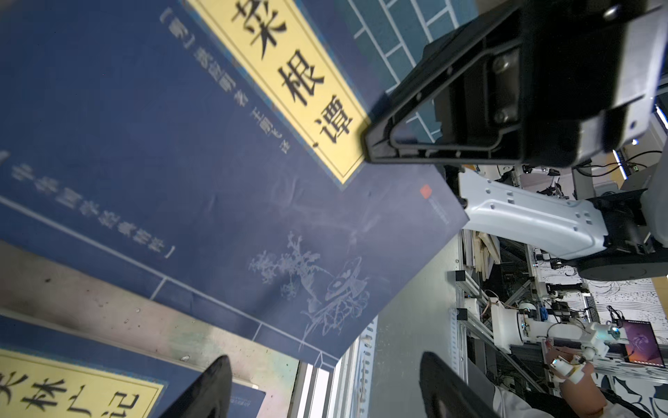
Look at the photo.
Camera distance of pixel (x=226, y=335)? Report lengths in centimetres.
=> Approx. 21.5 cm.
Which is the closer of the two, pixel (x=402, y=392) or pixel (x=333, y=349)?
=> Pixel (x=333, y=349).
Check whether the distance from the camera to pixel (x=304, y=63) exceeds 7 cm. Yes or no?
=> Yes.
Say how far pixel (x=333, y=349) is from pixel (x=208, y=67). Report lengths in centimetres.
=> Approx. 15.0 cm.
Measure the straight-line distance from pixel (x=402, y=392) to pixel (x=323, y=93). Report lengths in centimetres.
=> Approx. 45.0 cm.
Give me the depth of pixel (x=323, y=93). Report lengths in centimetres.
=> Approx. 10.0 cm.
